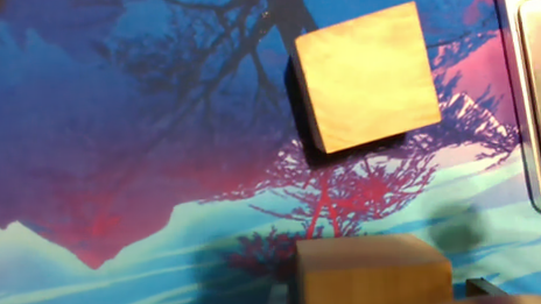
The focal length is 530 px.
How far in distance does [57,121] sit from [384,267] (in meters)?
0.17

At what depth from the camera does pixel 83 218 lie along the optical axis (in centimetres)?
25.7

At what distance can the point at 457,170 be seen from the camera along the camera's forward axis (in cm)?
25.9

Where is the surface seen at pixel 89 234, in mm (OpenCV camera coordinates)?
(-88, 40, 258)

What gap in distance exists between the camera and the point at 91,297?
0.26 m

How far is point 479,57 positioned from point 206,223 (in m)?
0.16

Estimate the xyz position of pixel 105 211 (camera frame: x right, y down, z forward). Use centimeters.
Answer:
(-8.0, 2.9, 25.7)

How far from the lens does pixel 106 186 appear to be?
0.26 meters

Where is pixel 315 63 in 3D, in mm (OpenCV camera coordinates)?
(18, -35, 208)

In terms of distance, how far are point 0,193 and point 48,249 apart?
35 millimetres

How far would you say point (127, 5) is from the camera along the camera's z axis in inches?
9.99

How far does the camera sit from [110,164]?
25.7 cm

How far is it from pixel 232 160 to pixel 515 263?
0.15 meters

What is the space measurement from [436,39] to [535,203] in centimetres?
9.5

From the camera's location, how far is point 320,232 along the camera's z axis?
0.853ft

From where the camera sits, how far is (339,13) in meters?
0.26

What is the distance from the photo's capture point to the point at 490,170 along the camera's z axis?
0.26 meters

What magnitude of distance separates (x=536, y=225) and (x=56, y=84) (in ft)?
0.80
